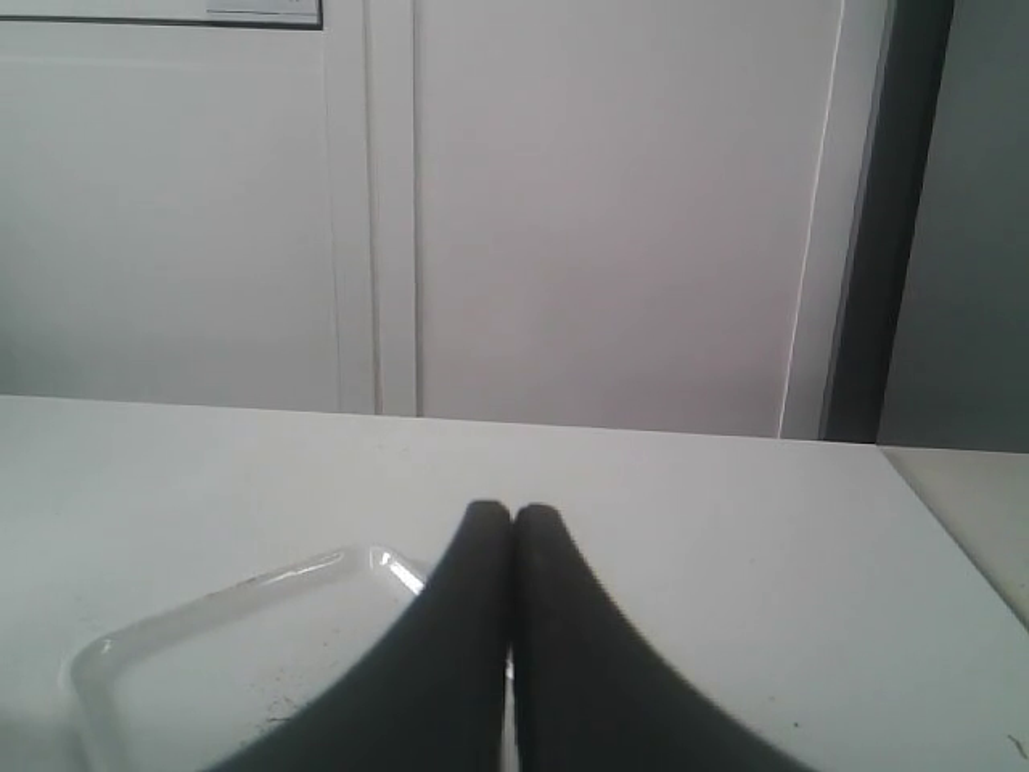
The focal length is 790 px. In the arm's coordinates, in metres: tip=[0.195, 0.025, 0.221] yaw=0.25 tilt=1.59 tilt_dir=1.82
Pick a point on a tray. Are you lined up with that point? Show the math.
Tray: pixel (179, 669)
Where the gripper would land if lowered straight down: below the image
Gap right in the image ≈ -0.177 m
Gap up in the image ≈ 0.249 m
Image right, in the arm's axes = (cos(yaw), sin(yaw)) = (cos(0.25), sin(0.25)) = (0.969, 0.247)
Image up, in the arm's axes = (-sin(yaw), cos(yaw)) = (-0.247, 0.969)
Move = gap right · image right + gap up · image up = -0.177 · (0.969, 0.247) + 0.249 · (-0.247, 0.969) = (-0.233, 0.198) m
Goal = tip + move = (0.195, 0.025) + (-0.233, 0.198) = (-0.038, 0.223) m
Length of the move = √((-0.233)² + 0.198²) = 0.306 m
Lined up (within 0.02 m)? 0.306 ≥ 0.02, so no
